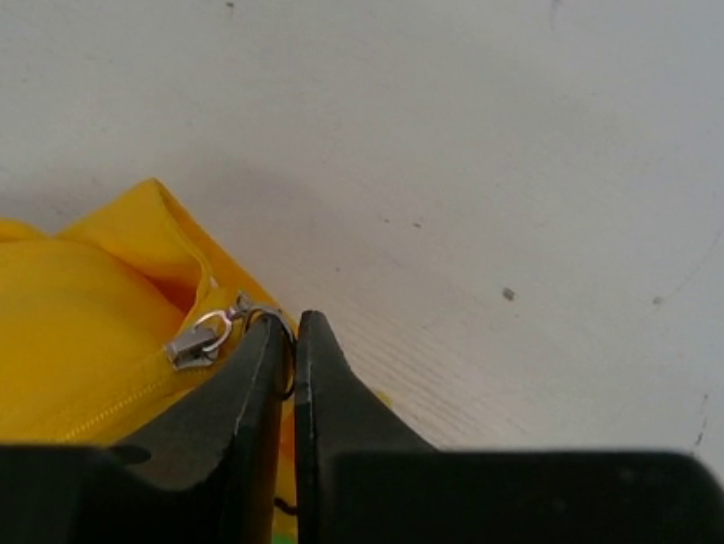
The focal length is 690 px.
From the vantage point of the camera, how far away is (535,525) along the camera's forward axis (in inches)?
1.27

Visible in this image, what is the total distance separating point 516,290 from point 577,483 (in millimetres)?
315

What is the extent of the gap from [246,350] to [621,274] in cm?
27.5

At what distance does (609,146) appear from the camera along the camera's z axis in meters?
0.357

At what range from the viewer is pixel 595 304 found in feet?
1.127

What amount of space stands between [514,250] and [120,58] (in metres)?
0.225

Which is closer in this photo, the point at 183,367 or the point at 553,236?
the point at 183,367

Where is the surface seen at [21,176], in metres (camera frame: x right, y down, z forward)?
(-0.172, -0.048, 0.335)

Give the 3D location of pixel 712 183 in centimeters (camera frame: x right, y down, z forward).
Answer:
(17.9, -4.5, 35.7)

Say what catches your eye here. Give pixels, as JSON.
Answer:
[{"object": "yellow collar", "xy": [25, 327]}]

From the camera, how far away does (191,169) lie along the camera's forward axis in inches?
13.42

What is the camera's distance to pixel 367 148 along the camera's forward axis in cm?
34.8

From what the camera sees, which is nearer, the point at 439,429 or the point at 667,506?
the point at 667,506

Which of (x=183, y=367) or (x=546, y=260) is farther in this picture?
(x=546, y=260)

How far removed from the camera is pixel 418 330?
1.101 ft

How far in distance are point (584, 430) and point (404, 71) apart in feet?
0.654

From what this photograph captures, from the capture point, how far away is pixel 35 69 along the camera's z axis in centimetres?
34.4

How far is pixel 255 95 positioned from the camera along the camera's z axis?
0.349 meters
